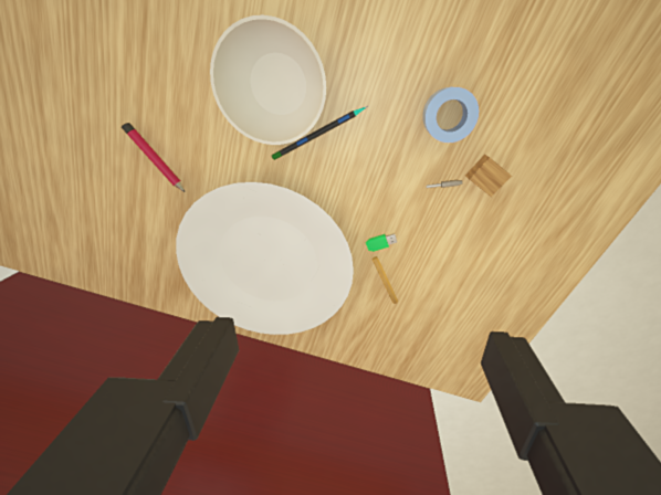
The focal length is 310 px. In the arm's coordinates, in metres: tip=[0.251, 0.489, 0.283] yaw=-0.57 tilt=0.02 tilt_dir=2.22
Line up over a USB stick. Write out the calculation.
USB stick: pixel (380, 242)
Where the gripper would land: (368, 156)
Gap right in the image ≈ 0.023 m
Gap up in the image ≈ -0.108 m
Image right, in the arm's axes = (cos(yaw), sin(yaw)) = (cos(-0.57), sin(-0.57)) = (0.842, -0.540)
Image up, in the arm's axes = (-sin(yaw), cos(yaw)) = (0.540, 0.842)
Move = gap right × image right + gap up × image up = 0.023 × (0.842, -0.540) + (-0.108) × (0.540, 0.842) = (-0.039, -0.103) m
Target = tip + move = (0.251, 0.489) + (-0.039, -0.103) = (0.212, 0.386) m
Length of the move = √((-0.039)² + (-0.103)²) = 0.110 m
Already lined up (within 0.02 m)? 0.110 ≥ 0.02, so no
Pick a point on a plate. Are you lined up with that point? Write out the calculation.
Plate: pixel (264, 257)
Where the gripper would land: (368, 156)
Gap right in the image ≈ -0.134 m
Gap up in the image ≈ -0.144 m
Image right, in the arm's axes = (cos(yaw), sin(yaw)) = (cos(-0.57), sin(-0.57)) = (0.842, -0.540)
Image up, in the arm's axes = (-sin(yaw), cos(yaw)) = (0.540, 0.842)
Move = gap right × image right + gap up × image up = -0.134 × (0.842, -0.540) + (-0.144) × (0.540, 0.842) = (-0.191, -0.049) m
Target = tip + move = (0.251, 0.489) + (-0.191, -0.049) = (0.060, 0.440) m
Length of the move = √((-0.191)² + (-0.049)²) = 0.197 m
Lined up (within 0.02 m)? 0.197 ≥ 0.02, so no
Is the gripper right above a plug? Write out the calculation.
Plug: pixel (446, 183)
Where the gripper would land: (368, 156)
Gap right in the image ≈ 0.093 m
Gap up in the image ≈ -0.026 m
Image right, in the arm's axes = (cos(yaw), sin(yaw)) = (cos(-0.57), sin(-0.57)) = (0.842, -0.540)
Image up, in the arm's axes = (-sin(yaw), cos(yaw)) = (0.540, 0.842)
Move = gap right × image right + gap up × image up = 0.093 × (0.842, -0.540) + (-0.026) × (0.540, 0.842) = (0.064, -0.072) m
Target = tip + move = (0.251, 0.489) + (0.064, -0.072) = (0.315, 0.417) m
Length of the move = √(0.064² + (-0.072)²) = 0.096 m
Lined up (within 0.02 m)? 0.096 ≥ 0.02, so no
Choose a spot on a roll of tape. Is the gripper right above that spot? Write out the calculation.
Roll of tape: pixel (464, 120)
Where the gripper would land: (368, 156)
Gap right in the image ≈ 0.099 m
Gap up in the image ≈ 0.044 m
Image right, in the arm's axes = (cos(yaw), sin(yaw)) = (cos(-0.57), sin(-0.57)) = (0.842, -0.540)
Image up, in the arm's axes = (-sin(yaw), cos(yaw)) = (0.540, 0.842)
Move = gap right × image right + gap up × image up = 0.099 × (0.842, -0.540) + 0.044 × (0.540, 0.842) = (0.107, -0.016) m
Target = tip + move = (0.251, 0.489) + (0.107, -0.016) = (0.358, 0.473) m
Length of the move = √(0.107² + (-0.016)²) = 0.108 m
Lined up (within 0.02 m)? 0.108 ≥ 0.02, so no
